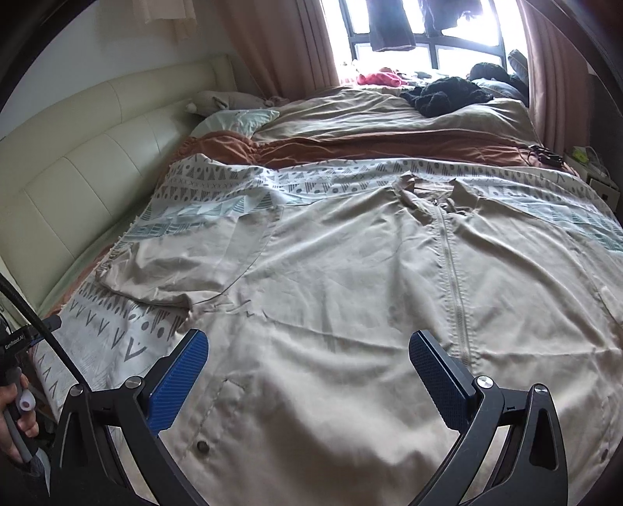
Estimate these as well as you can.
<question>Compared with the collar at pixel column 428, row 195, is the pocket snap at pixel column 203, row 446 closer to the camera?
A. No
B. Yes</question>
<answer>B</answer>
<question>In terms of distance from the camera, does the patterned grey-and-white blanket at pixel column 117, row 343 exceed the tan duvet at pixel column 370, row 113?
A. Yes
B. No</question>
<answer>B</answer>
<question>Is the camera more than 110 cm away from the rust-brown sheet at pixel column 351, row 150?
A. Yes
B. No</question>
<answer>B</answer>
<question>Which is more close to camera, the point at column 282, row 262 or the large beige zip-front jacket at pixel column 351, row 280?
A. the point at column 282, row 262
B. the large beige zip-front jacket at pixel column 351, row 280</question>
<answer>B</answer>
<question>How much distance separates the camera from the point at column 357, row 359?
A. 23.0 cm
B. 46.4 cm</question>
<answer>A</answer>
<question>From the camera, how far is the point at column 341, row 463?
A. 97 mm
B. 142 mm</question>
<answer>B</answer>
